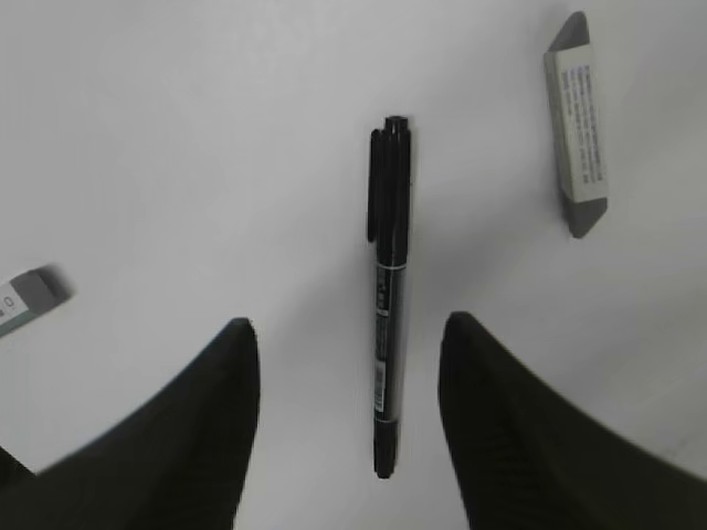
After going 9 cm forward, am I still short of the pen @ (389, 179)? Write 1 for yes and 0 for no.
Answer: 0
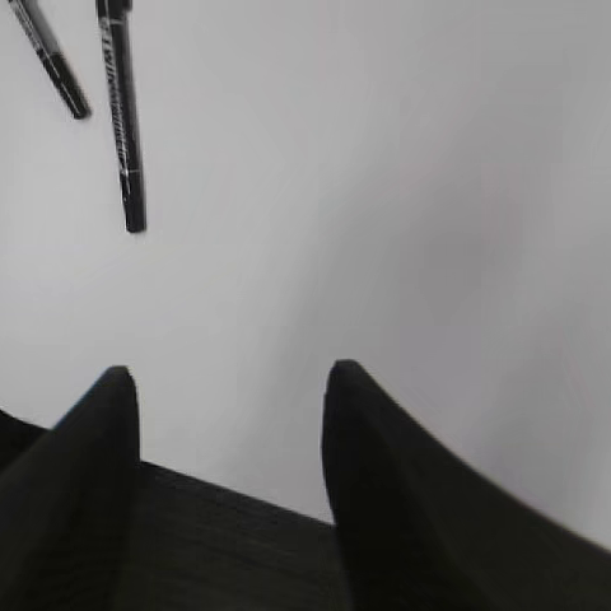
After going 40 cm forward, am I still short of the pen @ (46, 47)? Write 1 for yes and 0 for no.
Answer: 0
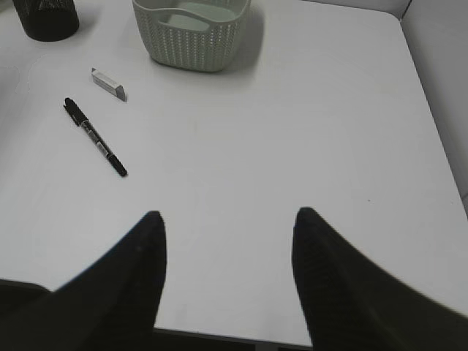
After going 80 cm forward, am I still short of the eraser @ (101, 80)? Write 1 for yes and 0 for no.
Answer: 0
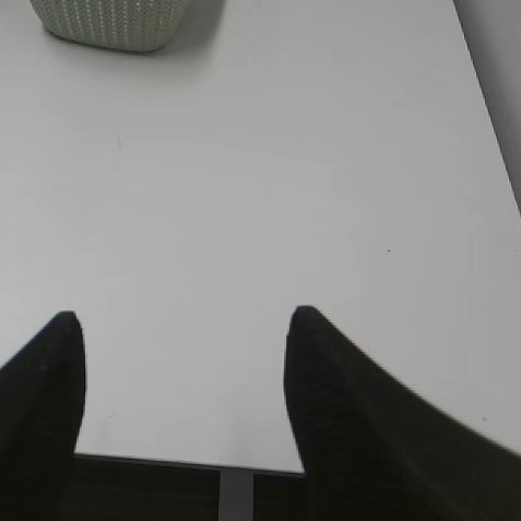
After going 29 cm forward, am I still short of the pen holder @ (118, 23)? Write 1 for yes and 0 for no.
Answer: 1
